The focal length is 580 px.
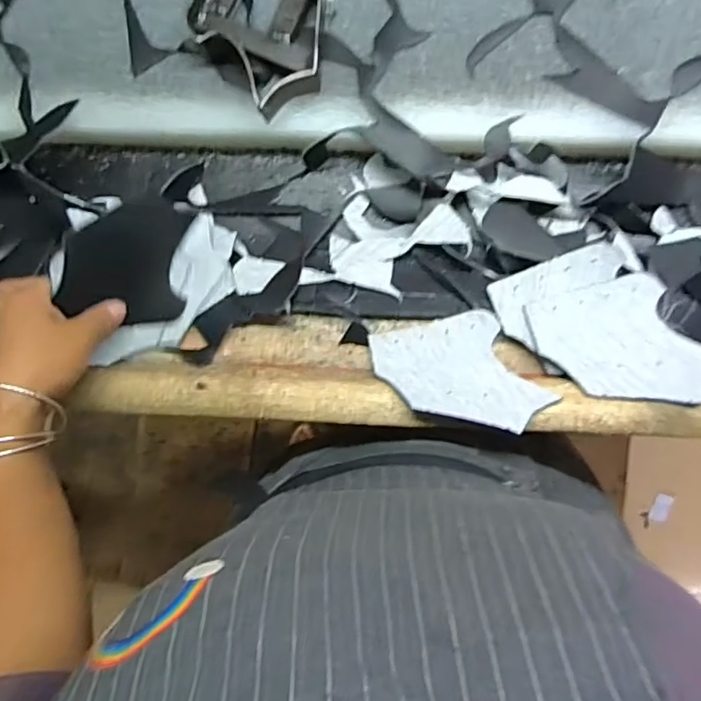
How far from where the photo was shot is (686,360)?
41.3 cm

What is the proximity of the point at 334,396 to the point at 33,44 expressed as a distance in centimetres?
39.2

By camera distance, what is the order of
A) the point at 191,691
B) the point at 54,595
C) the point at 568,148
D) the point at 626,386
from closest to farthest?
the point at 191,691 < the point at 54,595 < the point at 626,386 < the point at 568,148

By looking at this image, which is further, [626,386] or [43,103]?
[43,103]

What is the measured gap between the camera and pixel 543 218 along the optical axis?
0.471m

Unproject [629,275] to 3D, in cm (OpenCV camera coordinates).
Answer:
(21.3, -5.7, 44.1)

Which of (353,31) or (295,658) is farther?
(353,31)

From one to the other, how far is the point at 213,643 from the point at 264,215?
14.56 inches

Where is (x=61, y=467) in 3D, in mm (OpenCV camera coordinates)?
(-683, 276, 1365)

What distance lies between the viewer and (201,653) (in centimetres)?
20.1

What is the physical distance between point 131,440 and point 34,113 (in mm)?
1015

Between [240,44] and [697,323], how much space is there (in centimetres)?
41.0

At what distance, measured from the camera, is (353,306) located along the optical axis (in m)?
0.465

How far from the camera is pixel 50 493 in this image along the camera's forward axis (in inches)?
14.00

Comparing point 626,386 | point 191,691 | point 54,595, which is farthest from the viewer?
point 626,386

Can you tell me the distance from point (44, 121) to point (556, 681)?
1.731 feet

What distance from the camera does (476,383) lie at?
1.405 ft

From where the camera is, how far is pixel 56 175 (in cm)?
51.8

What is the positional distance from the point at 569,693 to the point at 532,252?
33.6cm

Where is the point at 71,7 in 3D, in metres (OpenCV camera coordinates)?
(-0.235, -0.289, 0.486)

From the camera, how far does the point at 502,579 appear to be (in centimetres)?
21.8

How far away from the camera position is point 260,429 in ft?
4.446
